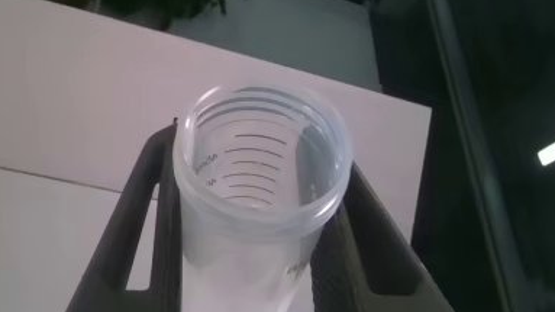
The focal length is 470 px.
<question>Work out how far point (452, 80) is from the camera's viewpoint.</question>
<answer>~3.81 m</answer>
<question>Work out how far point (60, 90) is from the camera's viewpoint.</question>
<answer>~1.01 m</answer>
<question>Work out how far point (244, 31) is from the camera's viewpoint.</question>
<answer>~3.57 m</answer>
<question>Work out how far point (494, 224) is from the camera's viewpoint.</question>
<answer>~3.46 m</answer>
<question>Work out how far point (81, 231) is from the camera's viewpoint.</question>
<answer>~0.95 m</answer>
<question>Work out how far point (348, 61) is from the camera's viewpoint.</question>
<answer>~3.97 m</answer>
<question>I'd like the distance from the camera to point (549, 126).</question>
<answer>~3.49 m</answer>
